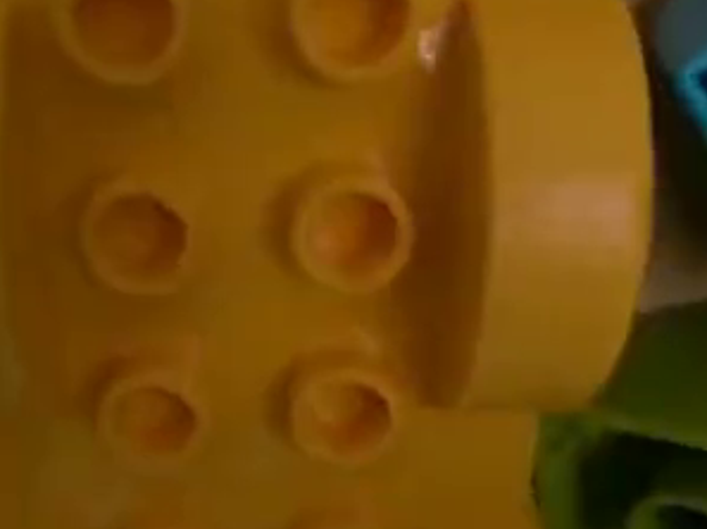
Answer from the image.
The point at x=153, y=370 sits 0.07 meters from the camera.
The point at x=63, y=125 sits 0.07 meters from the camera.
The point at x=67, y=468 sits 0.08 meters from the camera.
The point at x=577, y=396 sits 0.07 meters from the camera.
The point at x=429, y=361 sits 0.08 meters from the camera.
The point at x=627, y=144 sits 0.07 meters from the camera.
